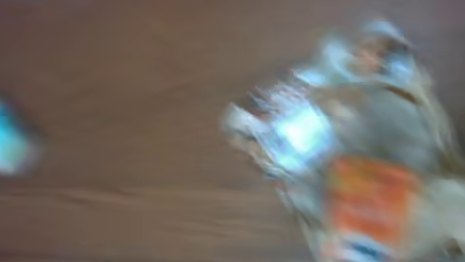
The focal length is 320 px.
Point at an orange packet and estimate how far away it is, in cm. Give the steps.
Position in the image: (374, 185)
Edges: (330, 205), (408, 222)
Apparent span = √((408 - 330)² + (222 - 205)²) = 80 px
Real span ≈ 4.9 cm
Depth = focal length · real span / apparent span = 320 · 4.9 / 80 = 19.6 cm
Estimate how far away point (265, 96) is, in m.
0.249
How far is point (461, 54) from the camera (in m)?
0.231
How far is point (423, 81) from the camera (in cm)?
22.4
